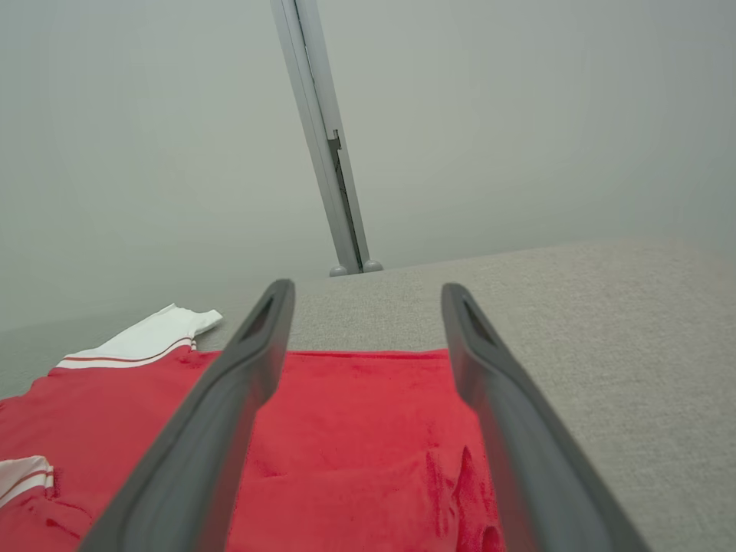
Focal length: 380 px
If I'm looking through this camera, how far away is the point at (607, 323)? A rough figure will do.
29 cm
Find the depth of the point at (117, 60). A rough figure will do.
62 cm
how much behind the point at (560, 338) is the point at (641, 246)
A rough figure will do.
11 cm
How far is the point at (695, 482) from where the picture was taken? A rough figure will do.
17 cm
